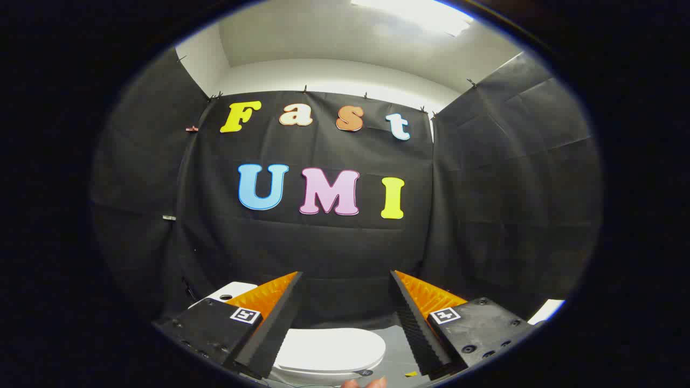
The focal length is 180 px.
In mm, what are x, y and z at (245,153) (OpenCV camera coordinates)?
(-670, -351, 949)

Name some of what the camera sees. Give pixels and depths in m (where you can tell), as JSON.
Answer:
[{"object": "black cloth wall", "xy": [333, 253], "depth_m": 0.964}, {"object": "toilet lid", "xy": [329, 347]}]

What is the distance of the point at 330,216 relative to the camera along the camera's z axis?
3.266 ft

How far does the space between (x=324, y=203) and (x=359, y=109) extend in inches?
34.26

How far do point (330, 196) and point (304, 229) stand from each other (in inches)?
10.30

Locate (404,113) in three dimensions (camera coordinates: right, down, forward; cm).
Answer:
(46.2, -84.9, 126.8)

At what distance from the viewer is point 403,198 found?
1.122 metres

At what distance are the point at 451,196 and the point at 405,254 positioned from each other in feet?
1.741

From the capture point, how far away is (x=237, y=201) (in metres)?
0.889

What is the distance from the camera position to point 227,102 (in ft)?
3.200

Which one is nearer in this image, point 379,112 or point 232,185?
point 232,185

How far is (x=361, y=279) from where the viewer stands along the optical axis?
97.8 centimetres

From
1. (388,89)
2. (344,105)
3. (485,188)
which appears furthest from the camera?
(388,89)

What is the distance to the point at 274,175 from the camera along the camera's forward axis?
967mm

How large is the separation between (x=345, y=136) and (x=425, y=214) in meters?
0.821

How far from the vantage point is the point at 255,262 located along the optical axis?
33.68 inches

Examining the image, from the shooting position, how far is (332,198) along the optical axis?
101.9 centimetres

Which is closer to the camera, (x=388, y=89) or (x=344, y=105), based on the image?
(x=344, y=105)
